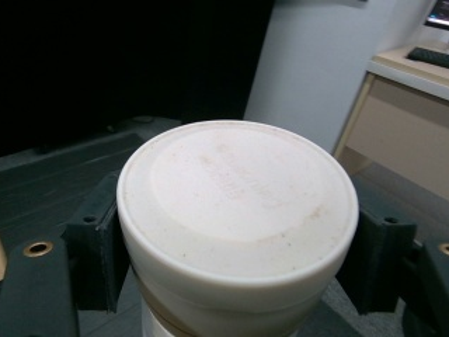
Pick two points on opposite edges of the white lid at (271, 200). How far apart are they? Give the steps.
True size ≈ 5.5 cm
Opposite edges: (118, 200), (355, 200)
Size in the image = 355 − 118 = 237 px
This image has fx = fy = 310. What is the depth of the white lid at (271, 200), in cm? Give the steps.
Depth = focal length × true size / size in the image = 310 × 5.5 / 237 = 7.2 cm
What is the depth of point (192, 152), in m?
0.084
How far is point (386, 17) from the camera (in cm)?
107.4
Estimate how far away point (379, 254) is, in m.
0.070
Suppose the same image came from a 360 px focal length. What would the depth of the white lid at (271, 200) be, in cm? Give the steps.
Depth = focal length × true size / size in the image = 360 × 5.5 / 237 = 8.4 cm
